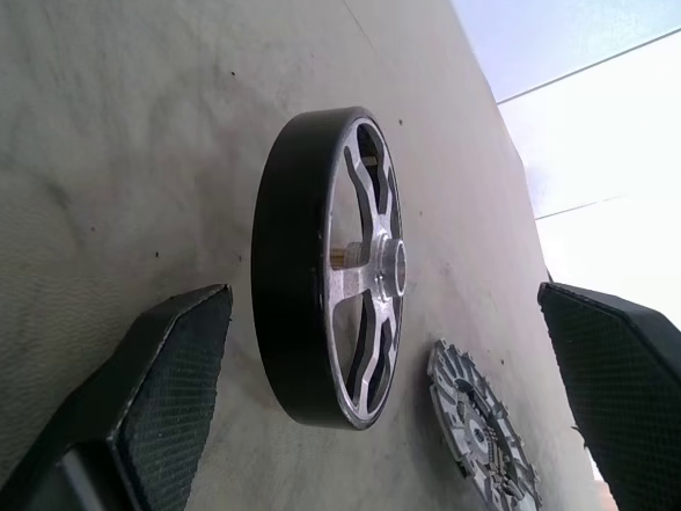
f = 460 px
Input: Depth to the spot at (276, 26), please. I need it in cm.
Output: Around 17.2 cm.
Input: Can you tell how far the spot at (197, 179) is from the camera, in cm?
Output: 11.7 cm or so.
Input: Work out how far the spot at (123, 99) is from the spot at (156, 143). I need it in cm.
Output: I'd say 1.2 cm.
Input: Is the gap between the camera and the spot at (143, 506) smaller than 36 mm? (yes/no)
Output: no
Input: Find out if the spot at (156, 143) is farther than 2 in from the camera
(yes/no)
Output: yes
